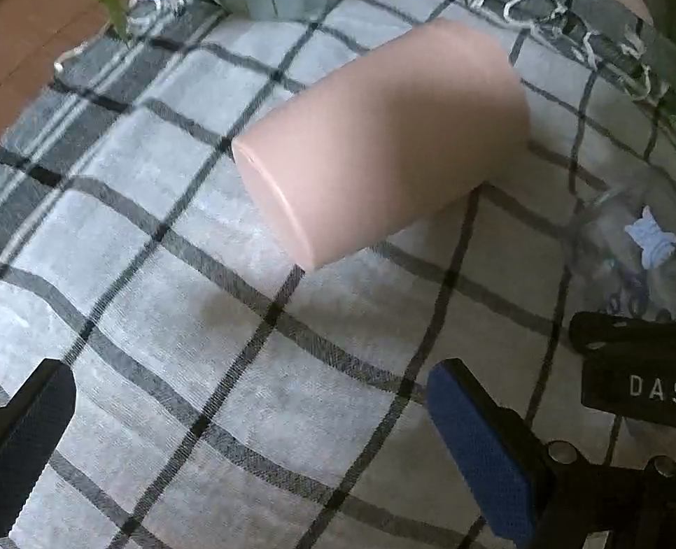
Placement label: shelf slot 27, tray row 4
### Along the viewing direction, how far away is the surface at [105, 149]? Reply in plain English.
18.1 centimeters from the camera.

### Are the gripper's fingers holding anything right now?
No, they are open and empty.

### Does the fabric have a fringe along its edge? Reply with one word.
Yes

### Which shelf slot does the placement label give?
Shelf slot 27

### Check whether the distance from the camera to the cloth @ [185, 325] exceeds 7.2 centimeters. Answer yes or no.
yes

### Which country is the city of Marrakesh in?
Marrakesh is in Morocco.

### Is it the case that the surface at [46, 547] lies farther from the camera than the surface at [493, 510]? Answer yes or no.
yes

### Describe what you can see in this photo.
A smooth pink cylinder lies on its side on a white and dark grey checked cloth with a fringed edge. Two dark gripper fingers reach in from the bottom of the view, and a clear, see-through item with a small pale shape sits at the right. A bit of brown surface shows in the top left corner.

